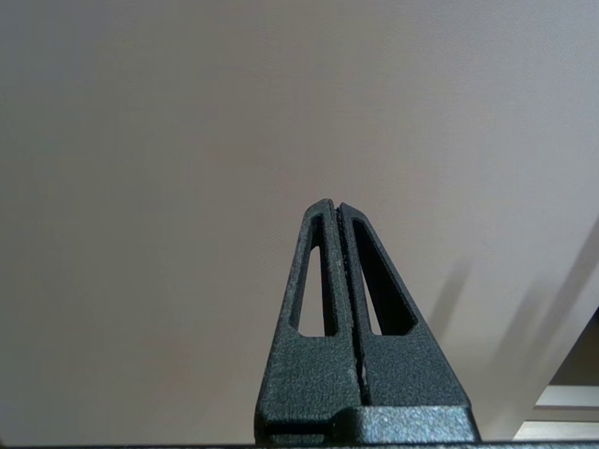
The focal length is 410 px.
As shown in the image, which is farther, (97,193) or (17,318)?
(17,318)

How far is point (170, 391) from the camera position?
2.057ft

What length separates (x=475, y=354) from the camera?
0.59m

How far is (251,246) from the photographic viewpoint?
0.48m

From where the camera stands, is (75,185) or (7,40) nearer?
(7,40)

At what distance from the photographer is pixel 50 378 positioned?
603 mm

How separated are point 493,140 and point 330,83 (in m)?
0.18

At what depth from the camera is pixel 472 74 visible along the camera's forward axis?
376 millimetres

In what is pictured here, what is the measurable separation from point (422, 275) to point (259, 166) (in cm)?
24.6

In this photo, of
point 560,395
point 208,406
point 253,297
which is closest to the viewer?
point 253,297

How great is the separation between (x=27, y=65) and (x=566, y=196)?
0.56 metres

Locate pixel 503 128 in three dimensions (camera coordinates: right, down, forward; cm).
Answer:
(20.4, -9.6, 40.5)

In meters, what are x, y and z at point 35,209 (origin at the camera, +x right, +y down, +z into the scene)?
(-0.287, -0.017, 0.441)

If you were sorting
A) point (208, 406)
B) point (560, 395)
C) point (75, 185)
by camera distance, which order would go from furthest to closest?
1. point (560, 395)
2. point (208, 406)
3. point (75, 185)

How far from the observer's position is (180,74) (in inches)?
14.55

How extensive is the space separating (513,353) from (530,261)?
178mm

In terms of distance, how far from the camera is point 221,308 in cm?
53.0

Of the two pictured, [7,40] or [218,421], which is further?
[218,421]

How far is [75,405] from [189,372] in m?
0.21

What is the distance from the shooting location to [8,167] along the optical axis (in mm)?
414

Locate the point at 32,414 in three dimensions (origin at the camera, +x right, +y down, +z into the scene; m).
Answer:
(-0.435, 0.310, 0.654)

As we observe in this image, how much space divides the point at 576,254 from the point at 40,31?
61.5 centimetres

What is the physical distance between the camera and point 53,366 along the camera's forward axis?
0.59 m
